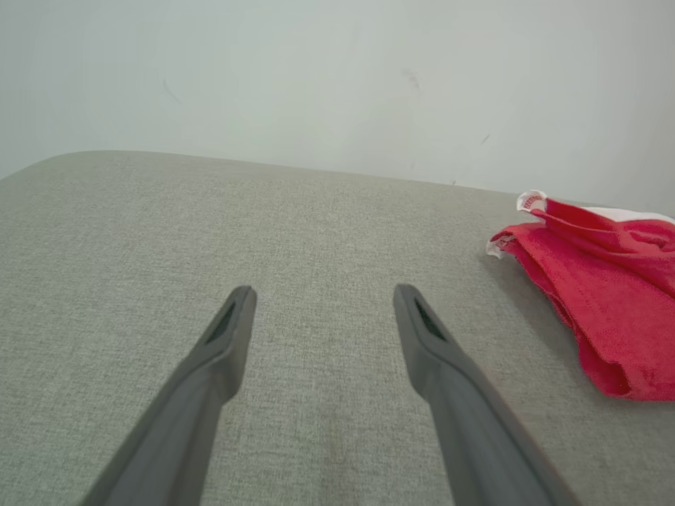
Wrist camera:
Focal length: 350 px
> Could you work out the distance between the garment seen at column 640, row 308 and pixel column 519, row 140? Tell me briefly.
Roughly 522 millimeters.
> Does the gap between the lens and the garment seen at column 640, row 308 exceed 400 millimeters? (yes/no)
no
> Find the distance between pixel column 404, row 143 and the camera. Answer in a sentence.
I'd say 633 millimeters.
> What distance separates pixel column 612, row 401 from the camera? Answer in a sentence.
That's 187 millimeters.
